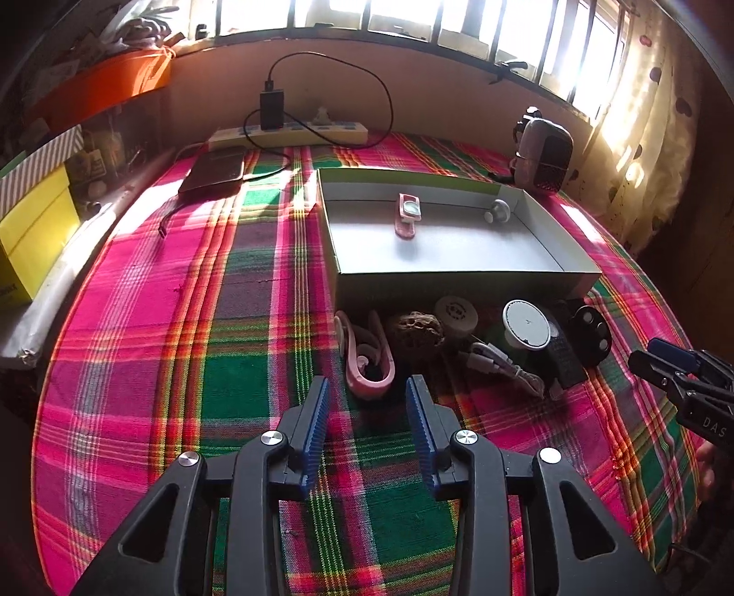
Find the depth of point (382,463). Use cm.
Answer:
Around 11.6 centimeters.
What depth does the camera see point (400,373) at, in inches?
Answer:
Maybe 5.8 inches.
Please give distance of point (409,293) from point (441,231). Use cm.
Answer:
Looks like 11.3 centimeters.
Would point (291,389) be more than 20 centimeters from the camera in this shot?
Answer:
no
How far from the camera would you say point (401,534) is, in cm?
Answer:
That's 9.4 centimeters.
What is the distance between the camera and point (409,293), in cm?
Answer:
The depth is 15.9 centimeters.
